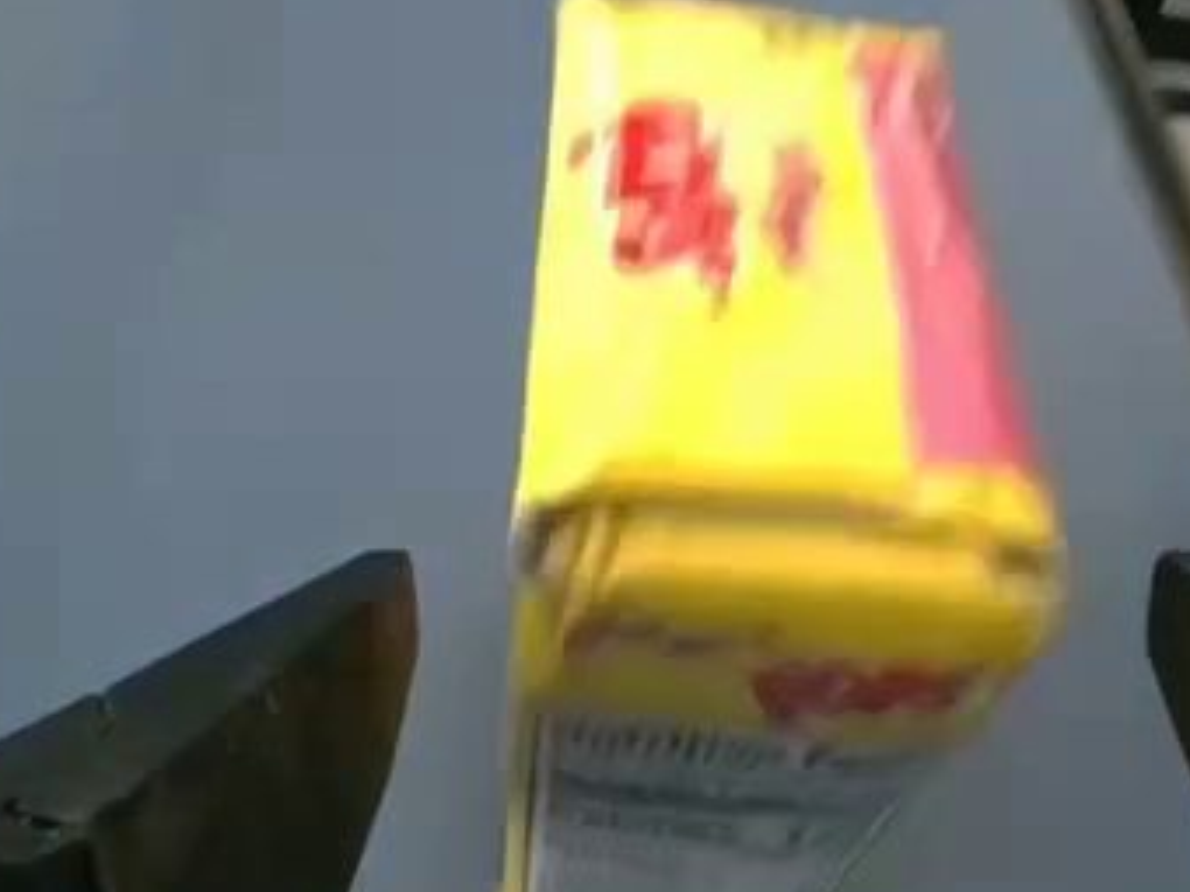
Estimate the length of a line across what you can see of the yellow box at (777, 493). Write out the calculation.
Actual size ≈ 3.8 cm
Opposite edges: (518, 482), (1053, 506)
Apparent size = √((1053 − 518)² + (506 − 482)²) = 536 px
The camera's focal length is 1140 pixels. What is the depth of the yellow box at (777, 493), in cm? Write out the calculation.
Depth = focal length × actual size ÷ apparent size = 1140 × 3.8 ÷ 536 = 8.1 cm
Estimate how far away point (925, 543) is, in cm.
7.9
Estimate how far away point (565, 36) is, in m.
0.111
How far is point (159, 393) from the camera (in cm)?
22.4
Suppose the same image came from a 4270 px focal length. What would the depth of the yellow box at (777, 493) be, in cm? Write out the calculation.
Depth = focal length × actual size ÷ apparent size = 4270 × 3.8 ÷ 536 = 30.3 cm
